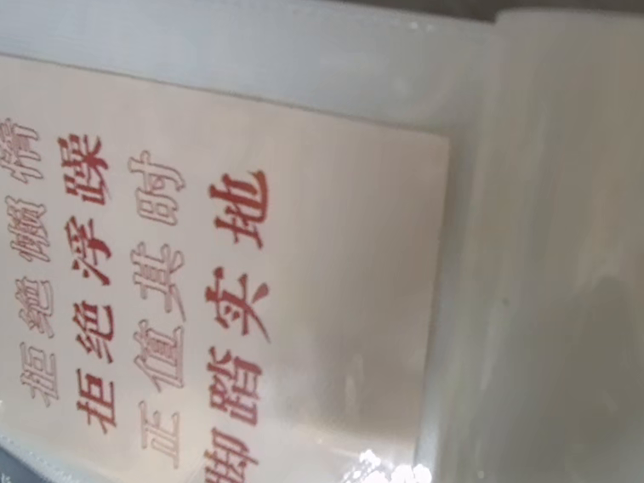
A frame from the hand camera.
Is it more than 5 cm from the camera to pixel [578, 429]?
yes

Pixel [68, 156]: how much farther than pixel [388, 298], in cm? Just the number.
2.8

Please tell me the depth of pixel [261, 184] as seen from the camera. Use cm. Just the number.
10.3

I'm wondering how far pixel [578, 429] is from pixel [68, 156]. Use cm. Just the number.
10.7

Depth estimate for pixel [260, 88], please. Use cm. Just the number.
10.0

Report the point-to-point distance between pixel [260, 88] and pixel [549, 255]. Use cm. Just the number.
5.4

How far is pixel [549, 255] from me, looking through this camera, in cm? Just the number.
8.1

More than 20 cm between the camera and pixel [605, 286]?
no

